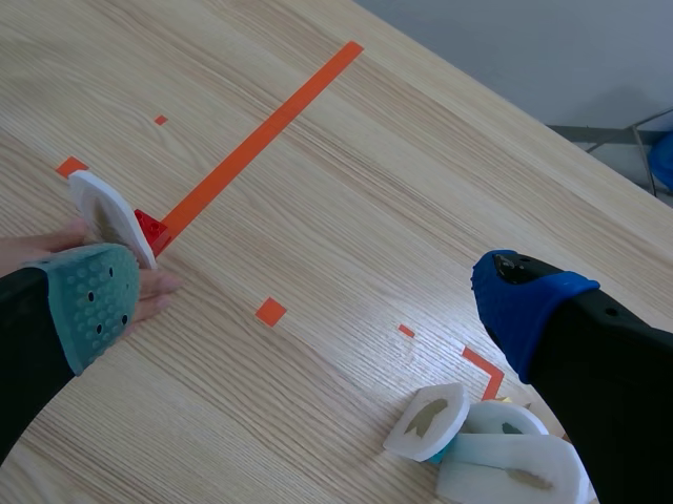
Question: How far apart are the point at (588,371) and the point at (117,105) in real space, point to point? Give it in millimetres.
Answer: 442 mm

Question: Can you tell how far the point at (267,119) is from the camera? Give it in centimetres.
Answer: 42.6 cm

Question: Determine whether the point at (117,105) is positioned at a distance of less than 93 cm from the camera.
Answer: Yep

